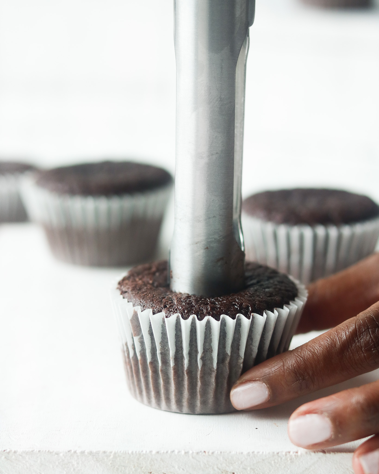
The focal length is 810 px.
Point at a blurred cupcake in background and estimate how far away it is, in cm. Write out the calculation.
Location: (100, 211)
Edges: (26, 208), (163, 212)
Span in the image = √((163 − 26)² + (212 − 208)²) = 137 px
Actual span ≈ 7.4 cm
Distance from the camera = focal length × actual span ÷ span in the image = 810 × 7.4 ÷ 137 = 43.8 cm
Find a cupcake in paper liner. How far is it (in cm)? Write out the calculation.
Location: (200, 335)
Edges: (123, 355), (302, 308)
Span in the image = √((302 − 123)² + (355 − 308)²) = 185 px
Actual span ≈ 6.1 cm
Distance from the camera = focal length × actual span ÷ span in the image = 810 × 6.1 ÷ 185 = 26.7 cm
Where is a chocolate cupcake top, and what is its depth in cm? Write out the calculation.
Location: (184, 304)
Edges: (117, 288), (296, 294)
Span in the image = √((296 − 117)² + (294 − 288)²) = 179 px
Actual span ≈ 6.0 cm
Distance from the camera = focal length × actual span ÷ span in the image = 810 × 6.0 ÷ 179 = 27.2 cm
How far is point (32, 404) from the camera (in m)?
0.285
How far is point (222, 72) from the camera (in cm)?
24.6
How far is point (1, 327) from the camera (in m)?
0.351
